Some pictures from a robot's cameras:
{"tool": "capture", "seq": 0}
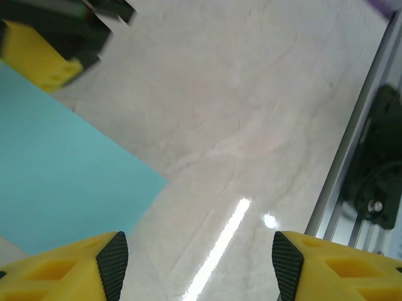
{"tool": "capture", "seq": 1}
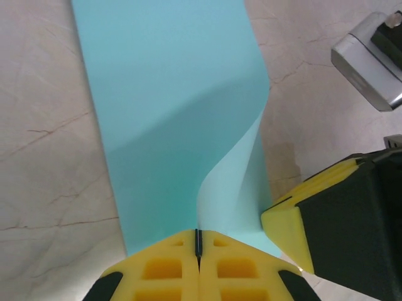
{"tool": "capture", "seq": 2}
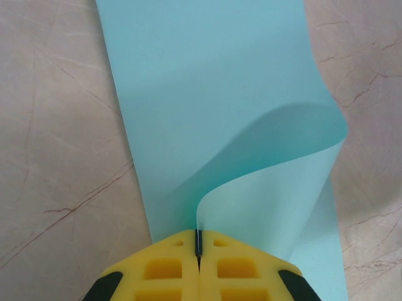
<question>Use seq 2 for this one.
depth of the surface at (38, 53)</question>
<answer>Roughly 7.3 cm.</answer>
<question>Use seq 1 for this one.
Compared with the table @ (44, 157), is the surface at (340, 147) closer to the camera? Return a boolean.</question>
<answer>false</answer>
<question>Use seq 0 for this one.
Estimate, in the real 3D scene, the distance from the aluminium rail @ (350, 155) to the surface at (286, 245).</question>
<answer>Straight line: 26.3 cm.</answer>
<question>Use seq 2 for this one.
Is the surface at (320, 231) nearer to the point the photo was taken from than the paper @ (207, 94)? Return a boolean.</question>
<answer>false</answer>
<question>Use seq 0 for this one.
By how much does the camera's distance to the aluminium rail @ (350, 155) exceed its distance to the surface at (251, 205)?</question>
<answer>Close to 6.1 cm.</answer>
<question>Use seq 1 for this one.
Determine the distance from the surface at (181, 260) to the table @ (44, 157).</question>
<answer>Just about 7.4 cm.</answer>
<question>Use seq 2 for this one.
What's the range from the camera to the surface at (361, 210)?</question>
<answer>Around 13.7 cm.</answer>
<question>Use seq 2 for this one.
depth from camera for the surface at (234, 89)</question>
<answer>The surface at (234, 89) sits about 10.2 cm away.</answer>
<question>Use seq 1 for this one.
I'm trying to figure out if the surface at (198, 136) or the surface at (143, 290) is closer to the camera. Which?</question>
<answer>It looks like the surface at (143, 290) is nearer.</answer>
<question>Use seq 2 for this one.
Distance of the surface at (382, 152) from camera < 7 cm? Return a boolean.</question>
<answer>false</answer>
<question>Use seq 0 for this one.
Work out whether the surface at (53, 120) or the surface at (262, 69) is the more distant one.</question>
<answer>Probably the surface at (262, 69).</answer>
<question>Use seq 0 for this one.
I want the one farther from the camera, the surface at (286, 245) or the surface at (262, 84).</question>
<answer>The surface at (262, 84) sits farther back.</answer>
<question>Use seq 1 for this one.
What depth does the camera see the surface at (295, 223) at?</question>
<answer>Approximately 12.1 cm.</answer>
